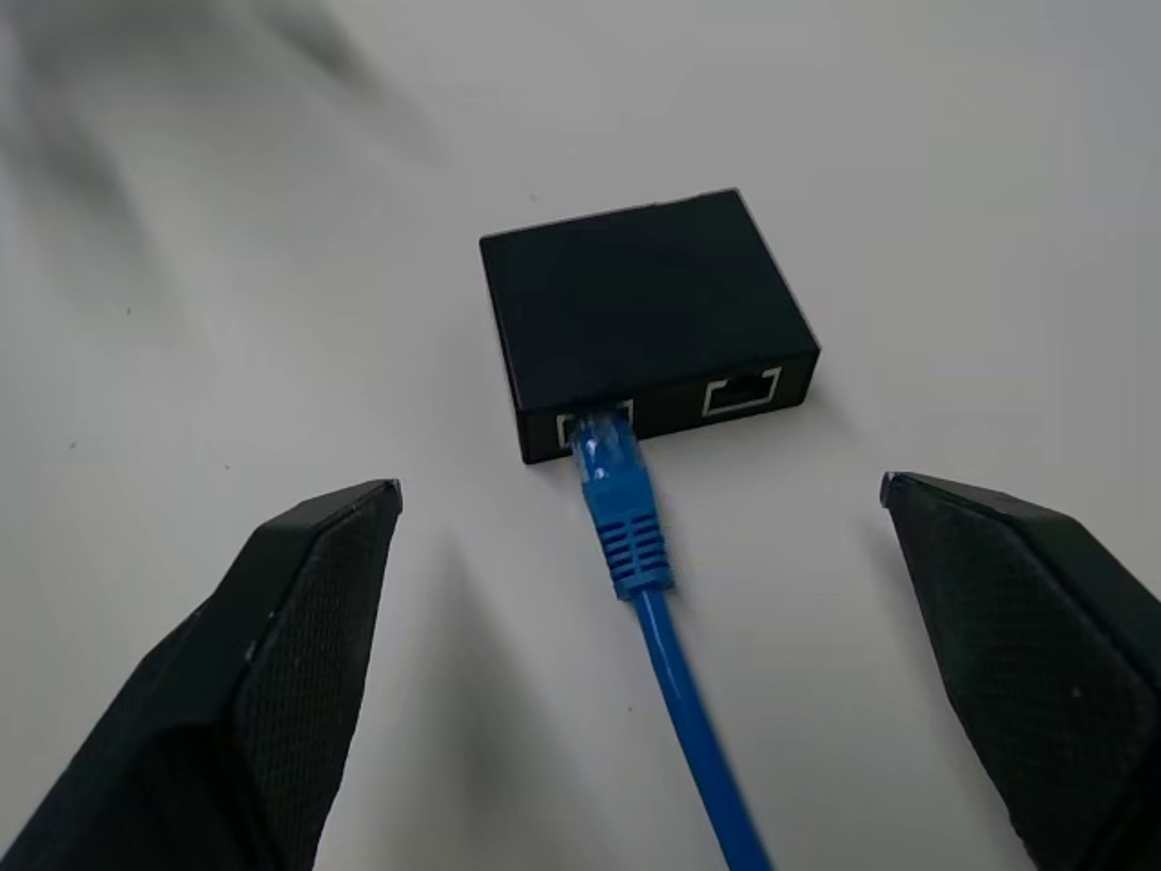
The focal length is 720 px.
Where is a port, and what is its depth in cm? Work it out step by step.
Location: (748, 391)
Edge pixels: (705, 400), (777, 385)
Size in pixels = √((777 - 705)² + (400 - 385)²) = 74 px
Actual size ≈ 1.4 cm
Depth = focal length × actual size / size in pixels = 720 × 1.4 / 74 = 13.6 cm
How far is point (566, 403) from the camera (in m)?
0.125
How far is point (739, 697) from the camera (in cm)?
11.2
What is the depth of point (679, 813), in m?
0.104
